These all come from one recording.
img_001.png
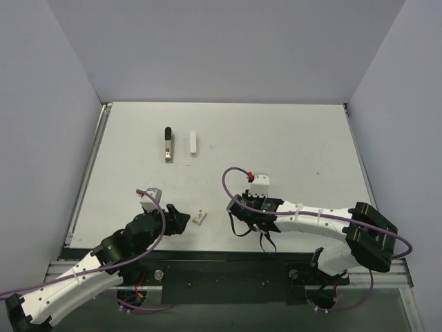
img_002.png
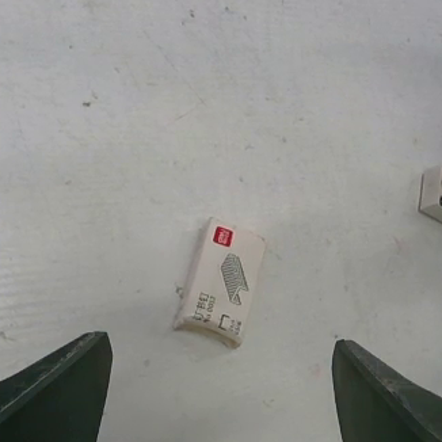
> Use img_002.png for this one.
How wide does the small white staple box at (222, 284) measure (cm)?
approximately 3.1 cm
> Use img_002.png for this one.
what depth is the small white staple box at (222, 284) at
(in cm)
approximately 24.2 cm
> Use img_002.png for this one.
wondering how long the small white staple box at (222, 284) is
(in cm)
approximately 5.1 cm
